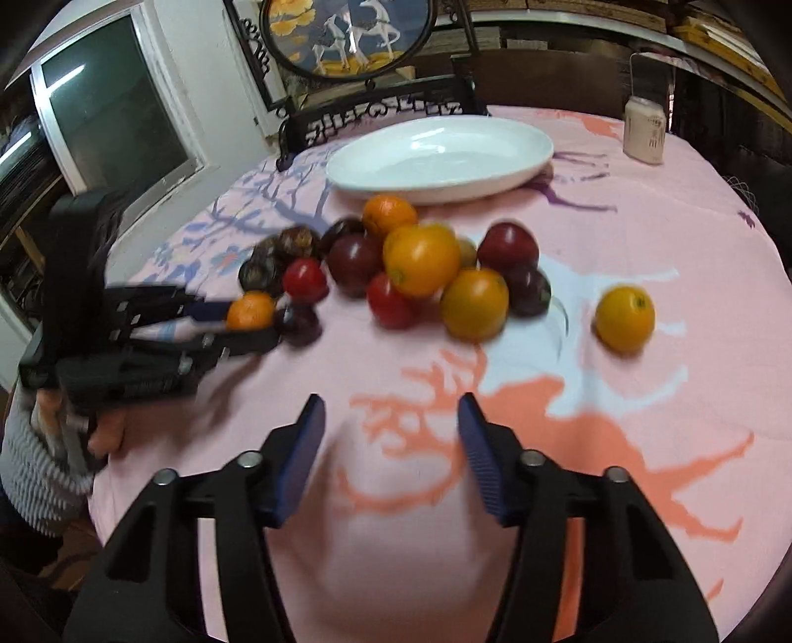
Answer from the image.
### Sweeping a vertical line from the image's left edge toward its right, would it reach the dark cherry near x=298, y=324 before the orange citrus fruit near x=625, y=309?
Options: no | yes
yes

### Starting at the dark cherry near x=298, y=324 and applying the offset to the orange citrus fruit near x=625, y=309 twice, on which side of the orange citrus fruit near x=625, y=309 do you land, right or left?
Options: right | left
right

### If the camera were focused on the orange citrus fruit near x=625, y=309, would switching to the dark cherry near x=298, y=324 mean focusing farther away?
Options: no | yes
yes

